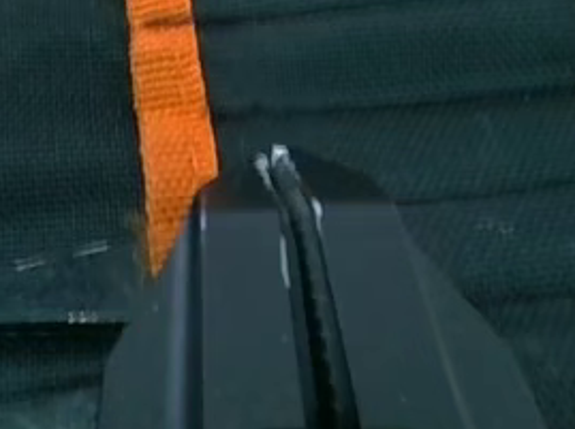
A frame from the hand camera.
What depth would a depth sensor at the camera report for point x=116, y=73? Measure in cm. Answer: 11.9cm
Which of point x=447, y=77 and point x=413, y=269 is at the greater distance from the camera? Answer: Point x=447, y=77
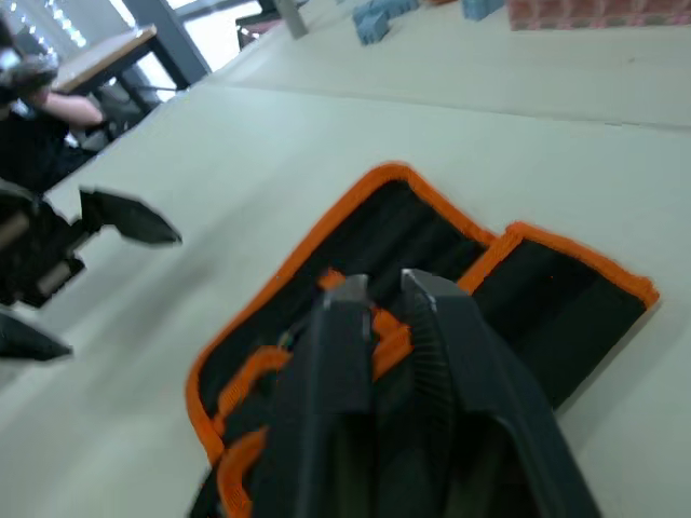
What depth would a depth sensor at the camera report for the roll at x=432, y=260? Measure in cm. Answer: 18.8cm
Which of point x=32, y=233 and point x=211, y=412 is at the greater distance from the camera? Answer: Point x=32, y=233
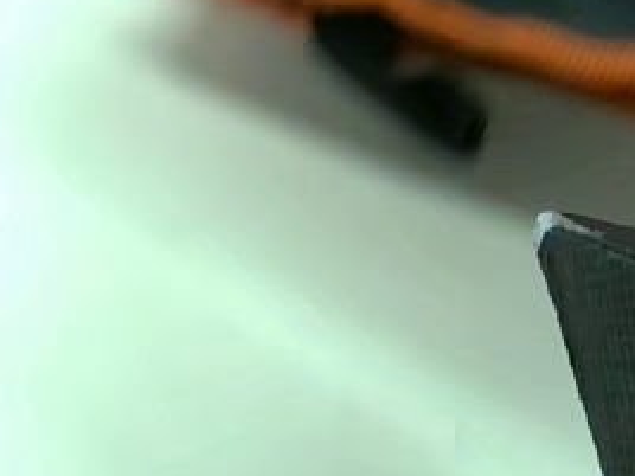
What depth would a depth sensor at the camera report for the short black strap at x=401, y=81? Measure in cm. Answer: 18.1cm
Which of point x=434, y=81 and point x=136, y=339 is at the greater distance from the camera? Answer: Point x=434, y=81
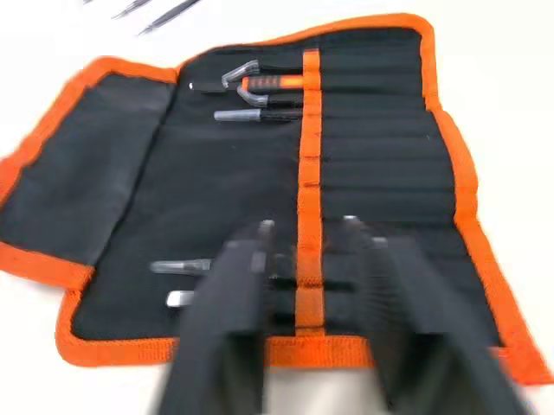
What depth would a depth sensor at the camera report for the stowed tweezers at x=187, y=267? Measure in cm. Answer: 12.4cm
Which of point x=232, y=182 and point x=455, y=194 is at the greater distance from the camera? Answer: Point x=232, y=182
